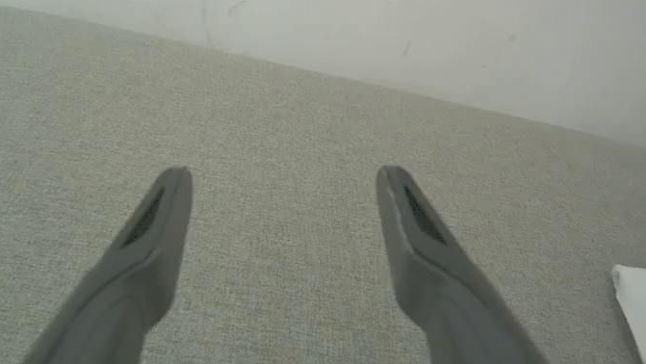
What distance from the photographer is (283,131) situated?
0.358m

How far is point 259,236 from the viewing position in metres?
0.275

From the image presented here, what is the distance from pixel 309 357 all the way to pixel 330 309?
0.027 m

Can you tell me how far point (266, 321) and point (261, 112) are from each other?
0.181 meters

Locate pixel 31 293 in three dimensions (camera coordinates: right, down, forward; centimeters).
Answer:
(-13.6, 5.2, 22.2)

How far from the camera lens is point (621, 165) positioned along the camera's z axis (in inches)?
18.80

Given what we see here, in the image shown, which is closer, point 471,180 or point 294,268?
point 294,268

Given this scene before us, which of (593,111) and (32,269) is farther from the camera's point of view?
(593,111)

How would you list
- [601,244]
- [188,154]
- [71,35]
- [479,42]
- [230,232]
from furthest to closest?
[479,42] > [71,35] > [601,244] > [188,154] > [230,232]

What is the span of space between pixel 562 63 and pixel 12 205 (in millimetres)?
633

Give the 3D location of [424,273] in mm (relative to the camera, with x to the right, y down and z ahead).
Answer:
(16, 15, 80)

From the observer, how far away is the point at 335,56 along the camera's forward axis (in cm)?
61.2

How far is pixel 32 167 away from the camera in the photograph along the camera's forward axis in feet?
0.901

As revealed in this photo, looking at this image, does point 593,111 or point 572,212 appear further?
point 593,111

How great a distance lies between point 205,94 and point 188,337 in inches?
8.20

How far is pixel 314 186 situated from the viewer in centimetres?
31.5

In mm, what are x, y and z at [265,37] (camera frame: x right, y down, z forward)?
(-75, -187, 594)

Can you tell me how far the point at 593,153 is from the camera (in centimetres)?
47.9

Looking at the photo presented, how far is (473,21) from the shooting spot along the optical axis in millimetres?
579

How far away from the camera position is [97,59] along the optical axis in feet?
1.260

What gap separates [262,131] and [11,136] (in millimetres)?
165

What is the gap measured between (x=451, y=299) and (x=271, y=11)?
0.553 meters

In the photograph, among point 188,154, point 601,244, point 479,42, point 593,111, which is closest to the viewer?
point 188,154
